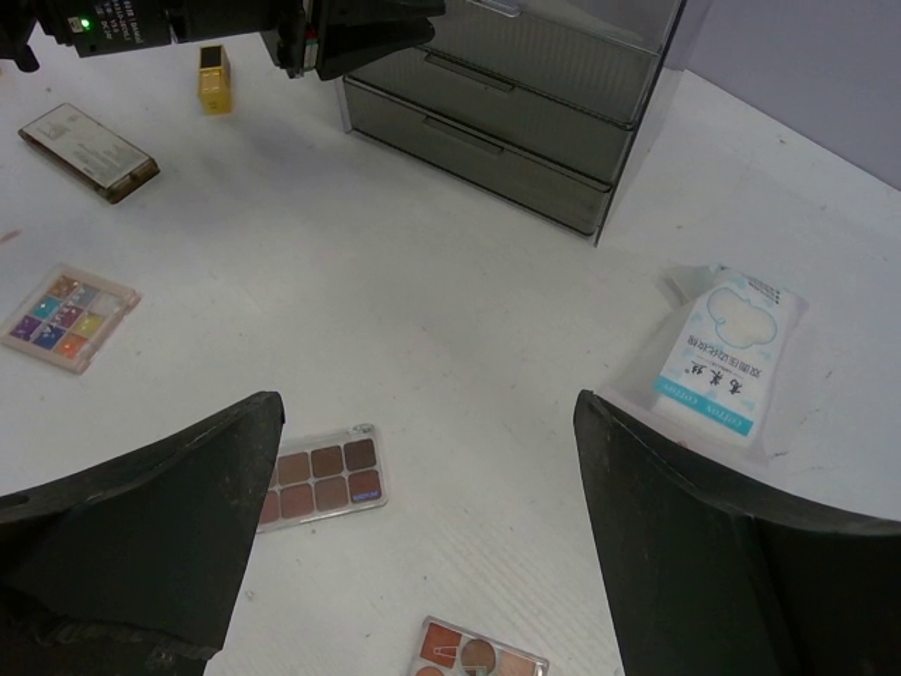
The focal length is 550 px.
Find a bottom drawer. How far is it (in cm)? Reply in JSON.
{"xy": [537, 183], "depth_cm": 43.2}
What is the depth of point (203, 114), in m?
0.514
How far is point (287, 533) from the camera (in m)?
0.330
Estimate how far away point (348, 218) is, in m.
0.453
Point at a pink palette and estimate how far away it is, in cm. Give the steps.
Position in the image: (76, 309)
Opposite edges: (36, 357), (98, 277)
Size in the image = √((98 − 36)² + (357 − 277)²) = 101 px
Real size ≈ 7.2 cm
Depth = focal length × real size ÷ size in the image = 550 × 7.2 ÷ 101 = 39.2 cm
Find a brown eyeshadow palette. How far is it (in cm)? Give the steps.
Position in the image: (330, 475)
Opposite edges: (307, 439), (325, 517)
Size in the image = √((325 − 307)² + (517 − 439)²) = 80 px
Real size ≈ 5.2 cm
Depth = focal length × real size ÷ size in the image = 550 × 5.2 ÷ 80 = 35.8 cm
